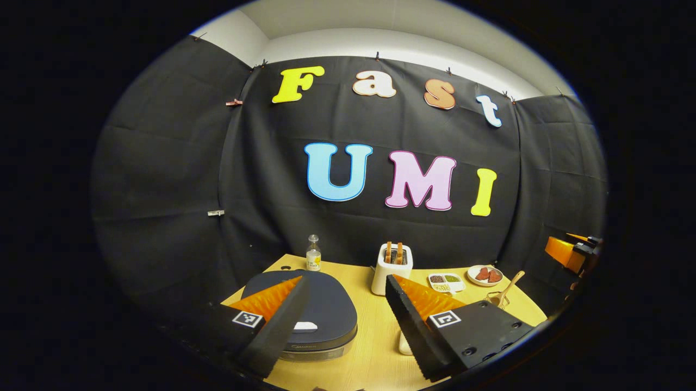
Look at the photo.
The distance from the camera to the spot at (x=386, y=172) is 79.4cm.
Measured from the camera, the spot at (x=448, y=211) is 76.5cm away.
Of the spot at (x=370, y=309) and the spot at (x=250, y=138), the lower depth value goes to the spot at (x=370, y=309).
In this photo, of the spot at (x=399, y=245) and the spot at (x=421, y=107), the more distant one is the spot at (x=421, y=107).
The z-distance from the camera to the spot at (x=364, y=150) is 79.4cm.
